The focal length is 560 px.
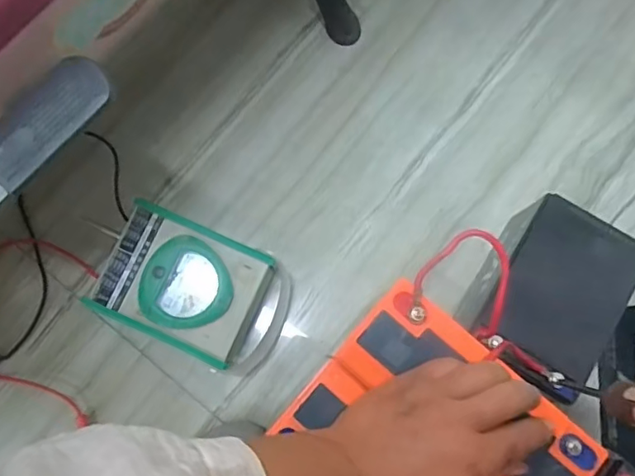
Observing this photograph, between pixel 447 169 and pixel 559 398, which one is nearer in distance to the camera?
pixel 559 398

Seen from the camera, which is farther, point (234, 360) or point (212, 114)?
point (212, 114)

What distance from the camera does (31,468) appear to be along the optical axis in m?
0.219

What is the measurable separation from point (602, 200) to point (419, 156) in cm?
19.8

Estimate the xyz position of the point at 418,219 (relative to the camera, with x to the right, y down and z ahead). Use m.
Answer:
(0.107, -0.019, 0.597)

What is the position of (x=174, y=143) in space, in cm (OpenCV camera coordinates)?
(-16.0, -10.6, 61.4)

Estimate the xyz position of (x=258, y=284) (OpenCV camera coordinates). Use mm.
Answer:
(-55, 43, 517)

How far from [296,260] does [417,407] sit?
0.878 feet

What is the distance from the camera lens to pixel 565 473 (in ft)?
1.252

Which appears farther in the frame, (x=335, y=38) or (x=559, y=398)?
(x=335, y=38)

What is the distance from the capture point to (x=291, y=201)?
59.8 centimetres

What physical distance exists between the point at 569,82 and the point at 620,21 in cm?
10.3

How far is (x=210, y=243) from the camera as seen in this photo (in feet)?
1.723

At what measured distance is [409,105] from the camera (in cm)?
62.7

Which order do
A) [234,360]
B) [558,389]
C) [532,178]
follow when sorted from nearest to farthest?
1. [558,389]
2. [234,360]
3. [532,178]

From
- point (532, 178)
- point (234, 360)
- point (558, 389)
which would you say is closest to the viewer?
point (558, 389)

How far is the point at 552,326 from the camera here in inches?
19.12

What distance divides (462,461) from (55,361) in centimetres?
43.4

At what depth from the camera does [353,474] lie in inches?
12.80

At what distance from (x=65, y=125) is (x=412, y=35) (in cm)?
42.8

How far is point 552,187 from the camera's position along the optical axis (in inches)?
23.87

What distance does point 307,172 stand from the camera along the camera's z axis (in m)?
0.606

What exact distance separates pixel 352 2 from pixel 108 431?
552 millimetres
